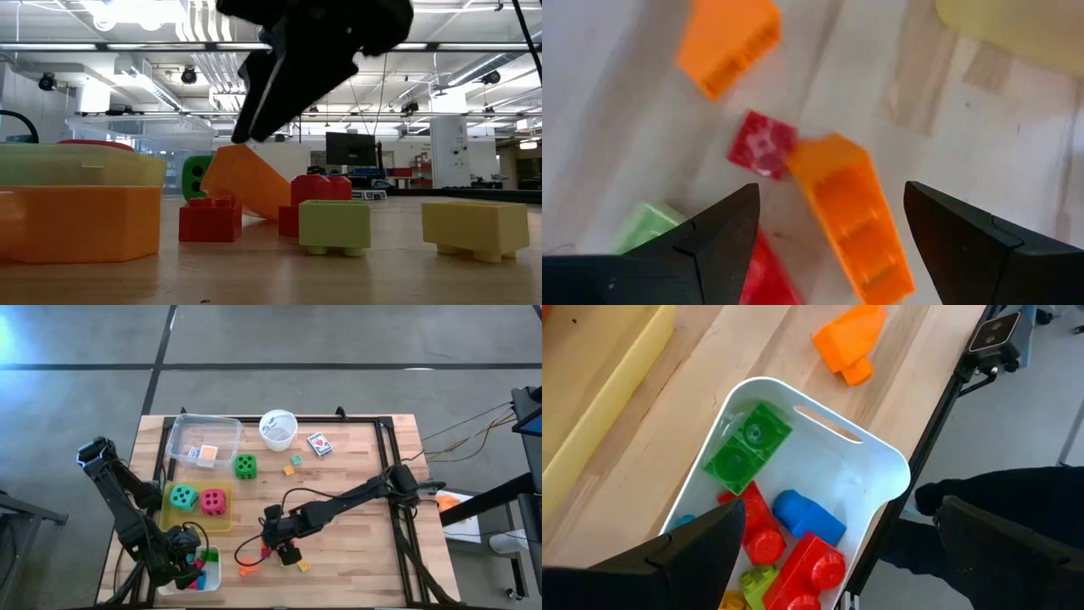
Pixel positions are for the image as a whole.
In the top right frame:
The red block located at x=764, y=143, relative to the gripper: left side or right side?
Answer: Left.
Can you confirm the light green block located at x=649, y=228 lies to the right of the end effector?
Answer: No.
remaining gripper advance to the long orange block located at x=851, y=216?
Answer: About 0.012m.
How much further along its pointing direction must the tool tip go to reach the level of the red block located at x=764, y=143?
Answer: About 0.050m.
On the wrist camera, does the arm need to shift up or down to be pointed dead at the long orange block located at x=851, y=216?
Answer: Down.
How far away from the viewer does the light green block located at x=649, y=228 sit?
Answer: About 0.139m.
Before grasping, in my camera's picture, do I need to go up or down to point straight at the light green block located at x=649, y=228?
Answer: Down.
